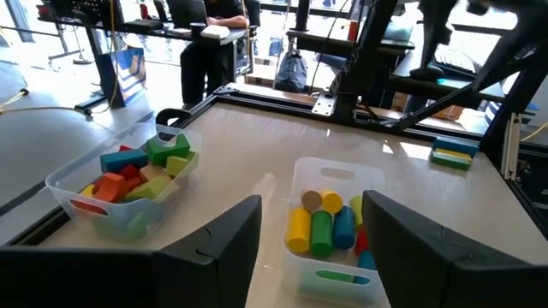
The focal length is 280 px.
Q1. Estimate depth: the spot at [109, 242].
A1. 37.5 cm.

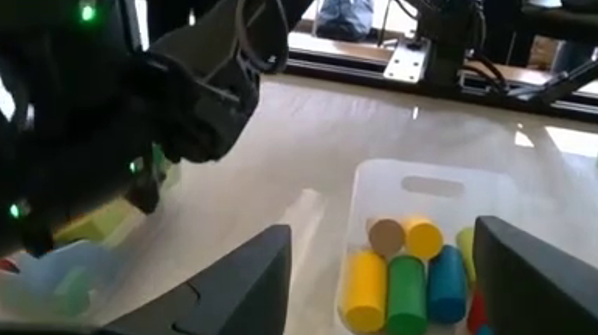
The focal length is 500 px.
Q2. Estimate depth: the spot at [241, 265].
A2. 8.1 cm.

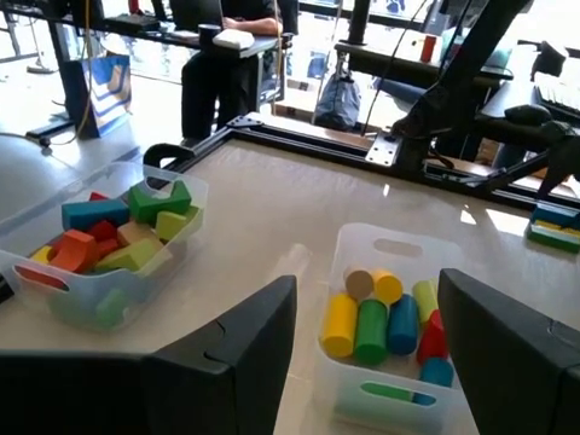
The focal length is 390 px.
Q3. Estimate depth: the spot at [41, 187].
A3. 225.7 cm.

